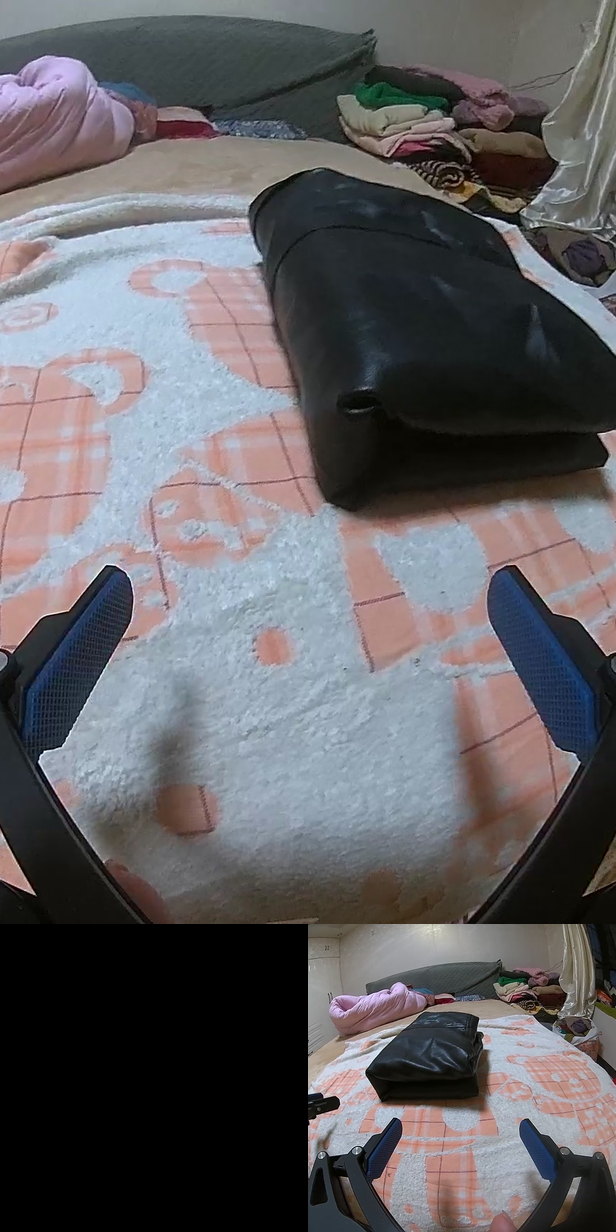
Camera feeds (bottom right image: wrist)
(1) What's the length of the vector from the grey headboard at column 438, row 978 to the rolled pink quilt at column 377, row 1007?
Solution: That's roughly 50.1 inches.
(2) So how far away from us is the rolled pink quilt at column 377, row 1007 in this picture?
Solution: I'd say 35.3 inches.
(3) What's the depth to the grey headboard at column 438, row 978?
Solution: It's roughly 68.6 inches from the lens.
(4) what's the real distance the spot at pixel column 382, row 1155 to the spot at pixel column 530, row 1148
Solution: About 3.8 inches apart.
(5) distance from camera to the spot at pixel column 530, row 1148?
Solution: Its depth is about 3.3 inches.
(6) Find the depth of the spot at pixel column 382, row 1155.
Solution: Estimated at 2.7 inches.
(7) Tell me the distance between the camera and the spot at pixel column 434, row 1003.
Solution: Approximately 61.9 inches.
